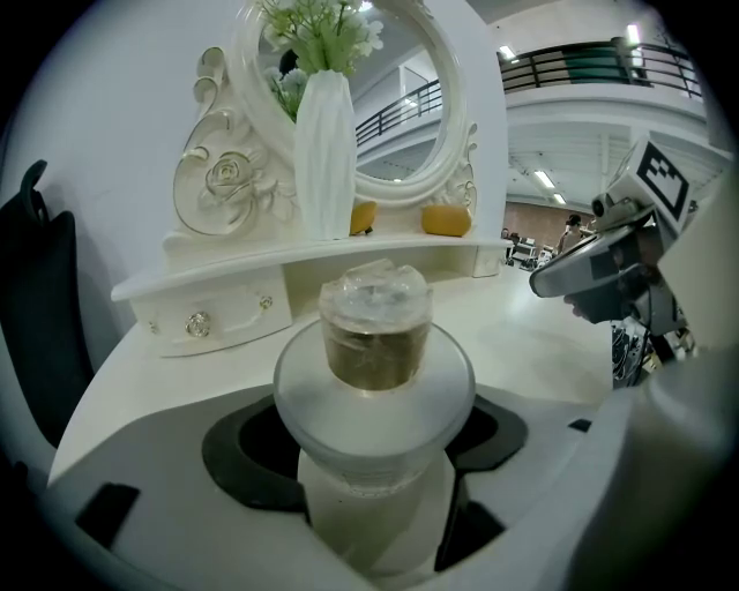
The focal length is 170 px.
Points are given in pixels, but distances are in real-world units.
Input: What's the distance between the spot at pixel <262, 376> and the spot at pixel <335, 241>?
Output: 6.1 inches or so.
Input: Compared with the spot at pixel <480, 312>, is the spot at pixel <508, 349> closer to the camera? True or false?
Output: True
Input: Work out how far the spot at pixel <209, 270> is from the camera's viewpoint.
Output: I'd say 4.5 inches.
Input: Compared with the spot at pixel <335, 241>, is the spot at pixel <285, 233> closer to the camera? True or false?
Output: False
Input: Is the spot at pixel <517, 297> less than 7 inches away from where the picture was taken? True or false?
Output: False
